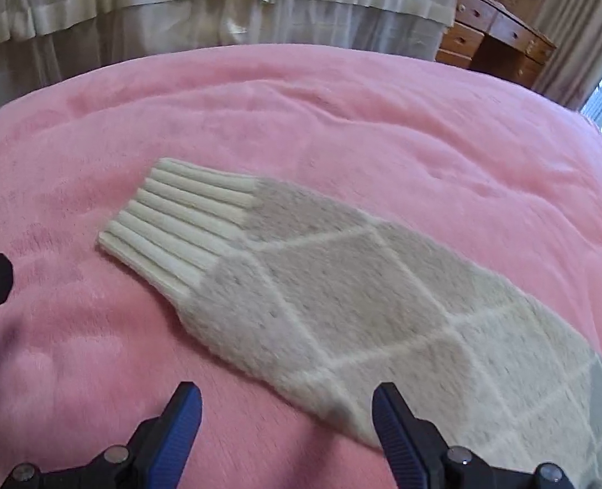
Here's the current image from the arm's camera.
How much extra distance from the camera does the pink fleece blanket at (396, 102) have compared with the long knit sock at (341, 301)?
About 14.6 cm
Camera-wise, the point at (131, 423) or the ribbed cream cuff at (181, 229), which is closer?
The point at (131, 423)
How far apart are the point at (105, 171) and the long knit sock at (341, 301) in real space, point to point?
About 16.1 cm
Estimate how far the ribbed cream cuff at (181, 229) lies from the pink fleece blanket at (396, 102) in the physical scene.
About 25.2 cm
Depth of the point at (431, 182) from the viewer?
About 25.1 cm
